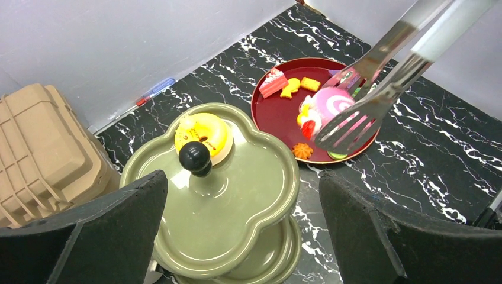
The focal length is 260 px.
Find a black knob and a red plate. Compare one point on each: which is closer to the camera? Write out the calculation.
Black knob: at (194, 156), depth ≈ 23.2 cm
Red plate: at (274, 109), depth ≈ 63.0 cm
Compare the depths: 23.2 < 63.0
Closer to the camera: black knob
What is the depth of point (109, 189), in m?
0.43
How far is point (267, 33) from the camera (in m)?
0.76
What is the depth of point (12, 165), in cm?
35.4
